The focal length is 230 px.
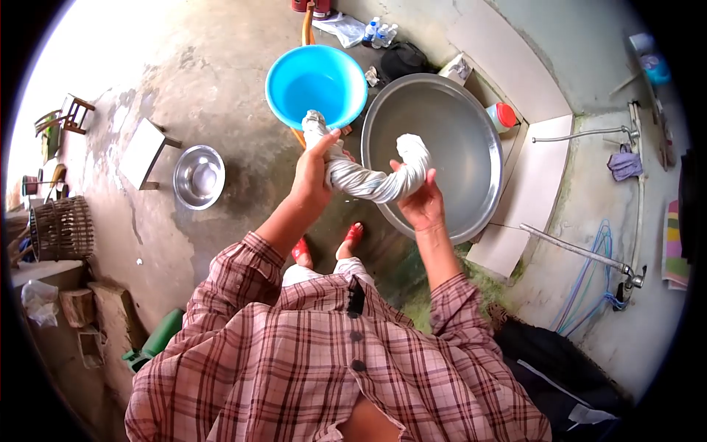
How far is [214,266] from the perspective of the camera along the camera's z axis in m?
0.27

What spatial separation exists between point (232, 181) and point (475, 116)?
4.225ft

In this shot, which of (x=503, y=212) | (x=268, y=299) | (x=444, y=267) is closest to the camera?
(x=268, y=299)

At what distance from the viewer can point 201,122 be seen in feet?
3.63

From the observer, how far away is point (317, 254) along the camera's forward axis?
4.194 ft

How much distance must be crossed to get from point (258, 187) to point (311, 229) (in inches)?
15.32

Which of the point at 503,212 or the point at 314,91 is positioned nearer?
the point at 314,91

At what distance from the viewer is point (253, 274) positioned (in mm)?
289

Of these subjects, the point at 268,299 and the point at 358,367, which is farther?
the point at 268,299

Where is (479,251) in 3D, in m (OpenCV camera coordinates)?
(0.648, 0.219, 1.005)

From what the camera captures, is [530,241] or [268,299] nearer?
[268,299]

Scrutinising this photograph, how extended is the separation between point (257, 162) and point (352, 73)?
724mm

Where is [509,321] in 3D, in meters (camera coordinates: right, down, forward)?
(0.546, 0.397, 0.572)

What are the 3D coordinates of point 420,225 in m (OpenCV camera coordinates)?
(0.127, 0.033, 0.409)

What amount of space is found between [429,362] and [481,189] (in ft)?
2.90

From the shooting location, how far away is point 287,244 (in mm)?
318

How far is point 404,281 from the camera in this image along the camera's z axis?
4.395 ft

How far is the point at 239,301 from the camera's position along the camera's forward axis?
0.884ft

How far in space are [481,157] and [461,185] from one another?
0.527 feet

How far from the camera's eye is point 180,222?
3.580ft

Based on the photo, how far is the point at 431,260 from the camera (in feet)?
1.28

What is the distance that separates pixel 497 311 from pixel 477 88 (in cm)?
118.4

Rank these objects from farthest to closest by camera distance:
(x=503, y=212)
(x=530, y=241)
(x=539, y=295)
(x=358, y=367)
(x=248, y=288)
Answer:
(x=503, y=212), (x=530, y=241), (x=539, y=295), (x=248, y=288), (x=358, y=367)
